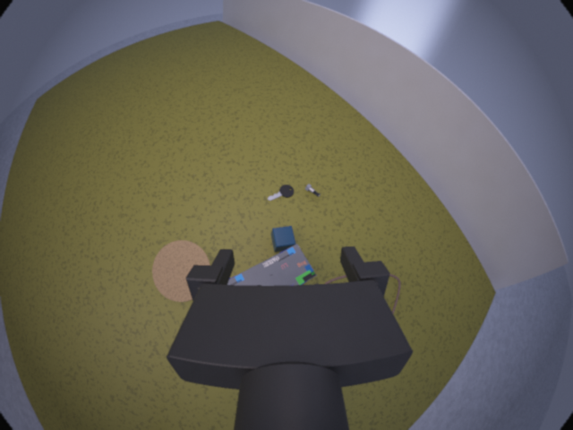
(1) Find the depth of the bolt located at (312, 190). Measure in centimetres. Format: JSON
Solution: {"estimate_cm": 40.5}
(2) Work out how far the block located at (282, 238) is from the spot at pixel (55, 227). Measure in centimetres. Format: JSON
Solution: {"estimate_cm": 51.4}
(3) Tell me how far into the scene the box located at (277, 270) sits, measured from the camera. Measure in centimetres. Format: JSON
Solution: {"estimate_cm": 26.9}
(4) In this picture, how far from the camera is the spot at pixel (394, 180) (centimetres)? Format: JSON
Solution: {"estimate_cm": 46.9}
